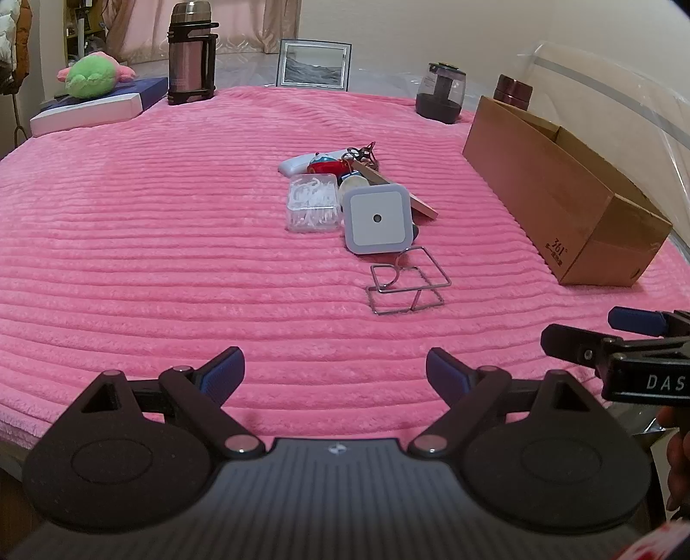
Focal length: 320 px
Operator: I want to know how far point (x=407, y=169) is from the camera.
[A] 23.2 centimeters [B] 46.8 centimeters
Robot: [B] 46.8 centimeters
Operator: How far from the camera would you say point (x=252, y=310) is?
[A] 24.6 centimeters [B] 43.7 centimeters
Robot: [A] 24.6 centimeters
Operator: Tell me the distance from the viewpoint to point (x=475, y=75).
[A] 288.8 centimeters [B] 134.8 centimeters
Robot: [B] 134.8 centimeters
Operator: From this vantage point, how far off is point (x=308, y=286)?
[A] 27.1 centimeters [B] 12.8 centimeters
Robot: [A] 27.1 centimeters
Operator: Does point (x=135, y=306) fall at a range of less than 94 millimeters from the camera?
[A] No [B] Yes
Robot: [A] No
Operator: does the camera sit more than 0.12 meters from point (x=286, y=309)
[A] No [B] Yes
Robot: [B] Yes
